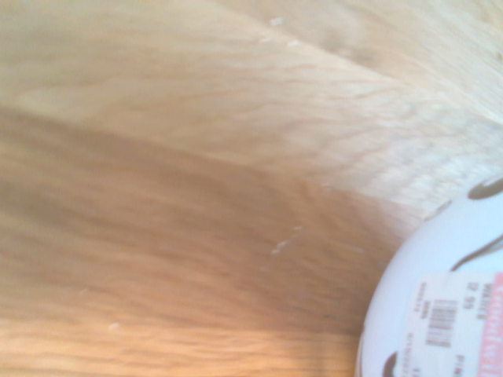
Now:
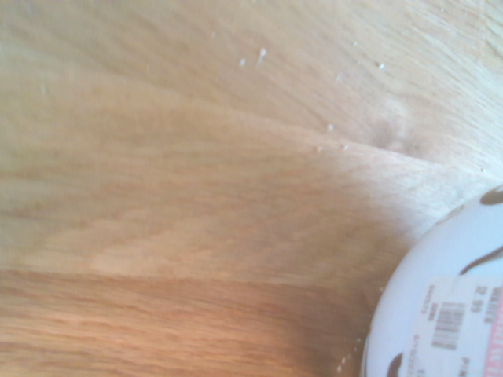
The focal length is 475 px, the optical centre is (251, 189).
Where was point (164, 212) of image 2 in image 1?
[100, 67]
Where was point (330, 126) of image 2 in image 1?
[277, 19]
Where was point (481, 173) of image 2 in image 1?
[436, 94]
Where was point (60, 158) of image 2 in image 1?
out of view
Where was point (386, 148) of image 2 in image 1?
[335, 52]
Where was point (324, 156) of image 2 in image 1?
[269, 48]
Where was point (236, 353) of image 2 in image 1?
[170, 212]
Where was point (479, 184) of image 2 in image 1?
[434, 105]
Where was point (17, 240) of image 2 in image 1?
out of view
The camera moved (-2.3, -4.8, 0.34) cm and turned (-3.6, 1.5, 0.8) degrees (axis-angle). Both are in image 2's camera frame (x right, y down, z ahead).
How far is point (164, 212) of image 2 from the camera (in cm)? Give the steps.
Same point in image 1: (100, 67)
Lens distortion: small
Corrected for the turn = (100, 67) rotated by (3.6, -1.5, -0.8) degrees = (81, 36)
Shift in y = 36 − 212 = -176 px
Pixels from centre = 36 − 189 = -153 px
Depth = (focal length × move down − pixels from centre × move ahead) ÷ shift = (475 × (-4.8) − (-153) × 0.34) ÷ (-176) = (-2280 − (-52.02)) ÷ (-176) = -2227.98 ÷ (-176) = 12.7 cm
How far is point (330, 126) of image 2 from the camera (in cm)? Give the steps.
Same point in image 1: (277, 19)
Lens distortion: small
Corrected for the turn = (277, 19) rotated by (3.6, -1.5, -0.8) degrees = (262, -16)
Shift in y = -16 − 126 = -142 px
Pixels from centre = -16 − 189 = -205 px
Depth = (focal length × move down − pixels from centre × move ahead) ÷ shift = (475 × (-4.8) − (-205) × 0.34) ÷ (-142) = (-2280 − (-69.7)) ÷ (-142) = -2210.3 ÷ (-142) = 15.6 cm
